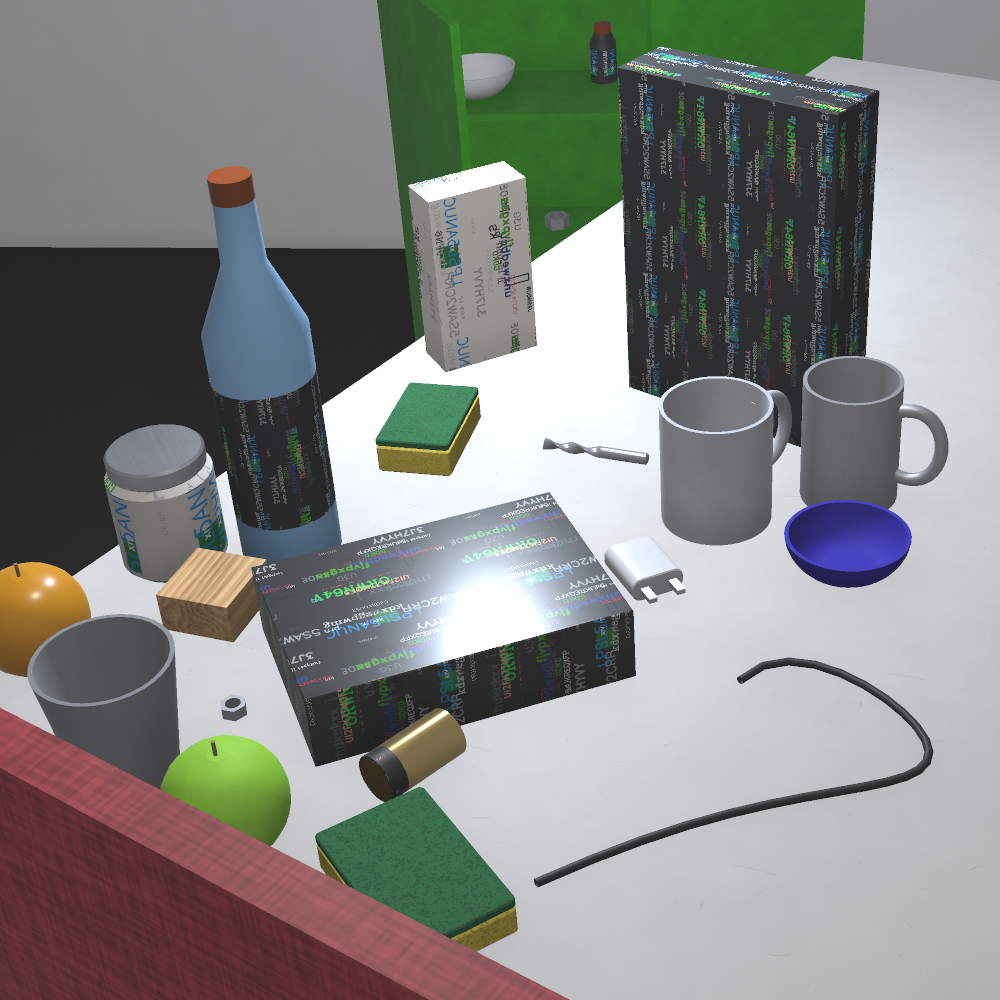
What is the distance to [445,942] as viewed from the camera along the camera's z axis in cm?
46.7

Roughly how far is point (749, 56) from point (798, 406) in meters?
1.394

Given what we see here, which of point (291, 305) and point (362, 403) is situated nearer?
point (291, 305)

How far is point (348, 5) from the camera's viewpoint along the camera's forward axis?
340.8cm

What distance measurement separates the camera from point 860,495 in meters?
1.257

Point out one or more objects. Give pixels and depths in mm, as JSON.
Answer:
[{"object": "cup", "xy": [105, 674], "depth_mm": 1084}, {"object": "block", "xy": [210, 595], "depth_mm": 1194}]

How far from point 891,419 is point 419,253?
17.92 inches

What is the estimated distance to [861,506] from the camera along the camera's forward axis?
123.2 centimetres

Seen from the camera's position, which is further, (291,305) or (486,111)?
(486,111)

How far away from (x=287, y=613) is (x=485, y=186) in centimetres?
47.3

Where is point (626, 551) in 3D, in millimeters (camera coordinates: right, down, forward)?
(91, 37, 1223)

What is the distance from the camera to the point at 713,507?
123.5 centimetres

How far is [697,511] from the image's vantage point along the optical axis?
4.072 ft

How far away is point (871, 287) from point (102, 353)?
213.4 centimetres

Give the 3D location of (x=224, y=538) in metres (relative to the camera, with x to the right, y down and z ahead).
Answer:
(-0.208, 0.029, 1.279)

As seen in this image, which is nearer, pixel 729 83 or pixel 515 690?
pixel 515 690

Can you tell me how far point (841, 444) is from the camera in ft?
4.052

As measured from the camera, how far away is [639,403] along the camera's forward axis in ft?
4.703
